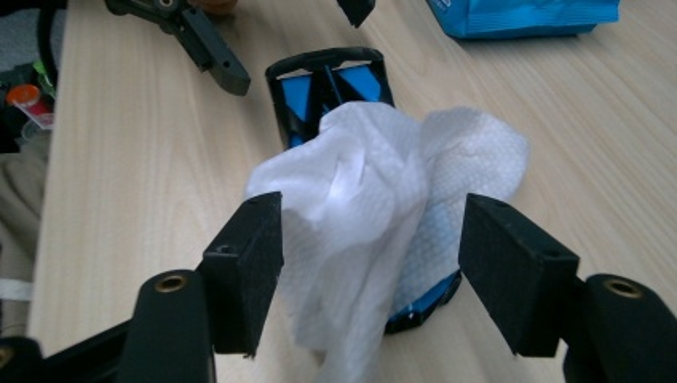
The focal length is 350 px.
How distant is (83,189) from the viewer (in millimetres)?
186

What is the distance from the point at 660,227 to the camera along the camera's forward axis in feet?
0.599

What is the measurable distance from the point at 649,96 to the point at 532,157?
109mm

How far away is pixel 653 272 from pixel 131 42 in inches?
13.78

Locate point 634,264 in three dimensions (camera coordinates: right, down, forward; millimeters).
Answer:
(147, 36, 171)

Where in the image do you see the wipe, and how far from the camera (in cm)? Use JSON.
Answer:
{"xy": [376, 208], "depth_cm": 9.5}

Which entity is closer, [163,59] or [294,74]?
[294,74]

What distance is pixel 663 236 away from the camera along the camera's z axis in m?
0.180

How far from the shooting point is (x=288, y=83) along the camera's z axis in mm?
190

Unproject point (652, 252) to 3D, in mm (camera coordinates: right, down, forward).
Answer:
(159, 31, 175)

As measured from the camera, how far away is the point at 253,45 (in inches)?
9.95

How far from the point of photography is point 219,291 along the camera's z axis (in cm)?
6.8

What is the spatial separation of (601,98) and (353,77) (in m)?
0.174

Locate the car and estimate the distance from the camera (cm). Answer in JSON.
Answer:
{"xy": [328, 85], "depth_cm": 19.0}

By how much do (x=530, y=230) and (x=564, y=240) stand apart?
12.6 centimetres

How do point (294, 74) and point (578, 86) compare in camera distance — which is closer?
point (294, 74)

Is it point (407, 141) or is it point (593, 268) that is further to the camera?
point (593, 268)

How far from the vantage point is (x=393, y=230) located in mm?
95

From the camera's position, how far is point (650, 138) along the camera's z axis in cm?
21.5
